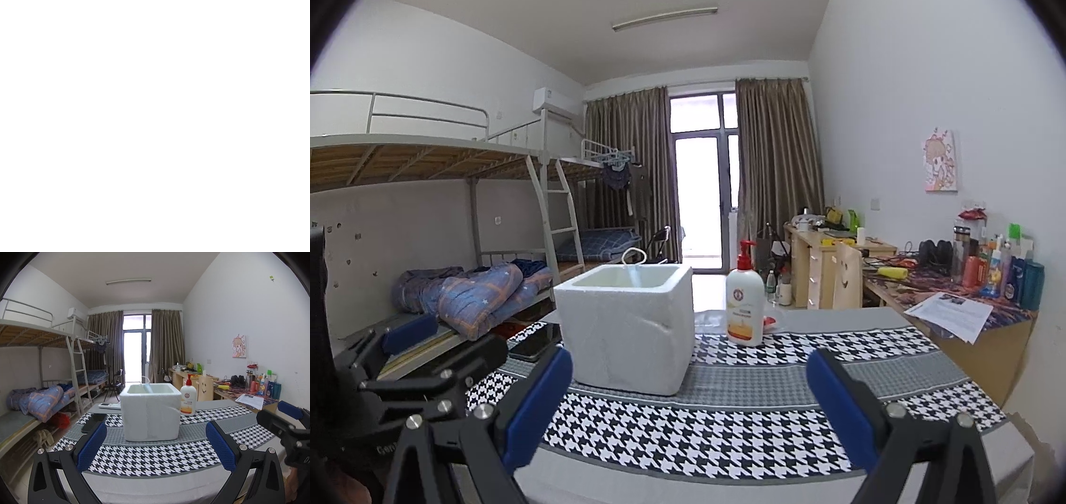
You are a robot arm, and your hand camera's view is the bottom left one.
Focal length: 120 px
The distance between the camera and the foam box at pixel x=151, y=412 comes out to 34 centimetres.
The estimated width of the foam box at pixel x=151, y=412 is 17 centimetres.
